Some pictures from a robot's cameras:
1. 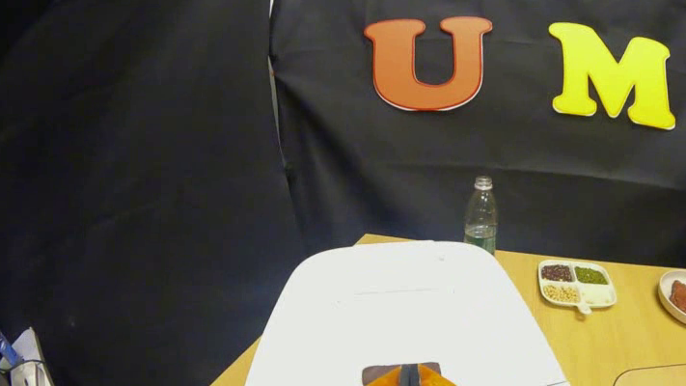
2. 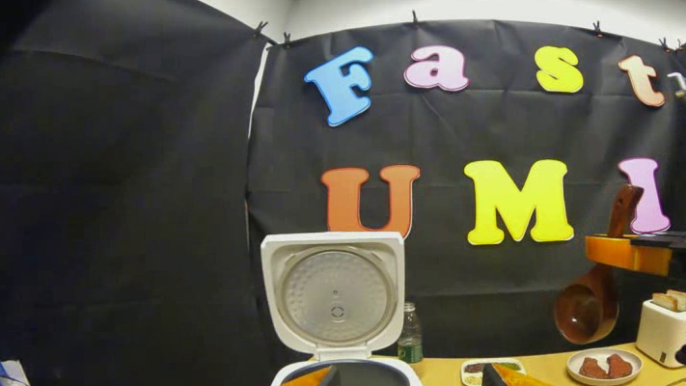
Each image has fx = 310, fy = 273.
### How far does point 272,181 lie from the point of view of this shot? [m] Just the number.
1.063

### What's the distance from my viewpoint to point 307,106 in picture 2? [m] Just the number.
1.111

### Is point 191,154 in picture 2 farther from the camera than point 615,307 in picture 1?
yes

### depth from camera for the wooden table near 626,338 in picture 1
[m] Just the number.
0.272

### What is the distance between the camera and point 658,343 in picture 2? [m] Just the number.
0.334

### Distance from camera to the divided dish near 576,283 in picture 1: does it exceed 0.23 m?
yes

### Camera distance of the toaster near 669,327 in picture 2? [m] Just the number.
0.313

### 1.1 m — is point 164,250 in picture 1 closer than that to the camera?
yes

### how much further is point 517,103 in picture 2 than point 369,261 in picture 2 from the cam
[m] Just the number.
0.391

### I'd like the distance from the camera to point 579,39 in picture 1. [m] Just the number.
0.486

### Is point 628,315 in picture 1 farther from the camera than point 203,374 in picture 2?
no

